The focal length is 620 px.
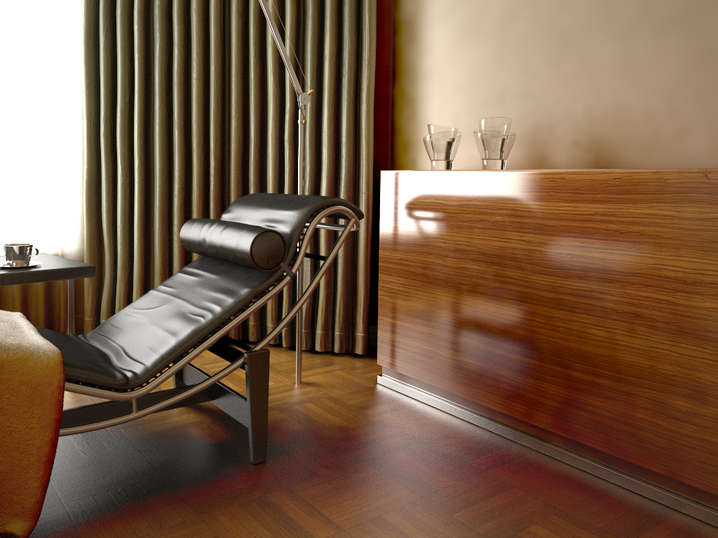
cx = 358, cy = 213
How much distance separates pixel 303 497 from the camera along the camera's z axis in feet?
5.46

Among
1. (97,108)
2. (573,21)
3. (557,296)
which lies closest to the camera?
(557,296)

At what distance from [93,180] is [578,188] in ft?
7.96

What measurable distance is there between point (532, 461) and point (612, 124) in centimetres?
118

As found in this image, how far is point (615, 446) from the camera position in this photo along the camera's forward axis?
1749 mm

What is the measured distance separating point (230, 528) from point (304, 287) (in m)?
1.58

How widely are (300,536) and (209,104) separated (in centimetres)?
223

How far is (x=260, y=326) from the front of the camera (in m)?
3.19

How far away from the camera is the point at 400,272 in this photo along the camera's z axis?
246 cm

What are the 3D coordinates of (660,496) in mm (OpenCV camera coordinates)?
(807, 759, 1659)

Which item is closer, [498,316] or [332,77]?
[498,316]

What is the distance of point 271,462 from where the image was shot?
1.86m

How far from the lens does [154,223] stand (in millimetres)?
3112

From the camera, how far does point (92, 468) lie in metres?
1.81

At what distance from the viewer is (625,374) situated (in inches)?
67.8

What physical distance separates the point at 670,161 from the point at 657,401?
2.68 feet

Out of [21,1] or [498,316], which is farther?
[21,1]

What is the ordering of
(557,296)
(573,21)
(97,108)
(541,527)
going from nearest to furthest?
1. (541,527)
2. (557,296)
3. (573,21)
4. (97,108)

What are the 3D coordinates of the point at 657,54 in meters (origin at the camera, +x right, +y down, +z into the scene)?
(1.00, -0.53, 2.08)

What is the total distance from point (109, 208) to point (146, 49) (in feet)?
2.71

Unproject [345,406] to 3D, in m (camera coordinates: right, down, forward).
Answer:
(-0.05, 0.73, 2.34)

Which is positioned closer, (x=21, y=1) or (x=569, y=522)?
(x=569, y=522)

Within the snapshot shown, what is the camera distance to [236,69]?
306cm
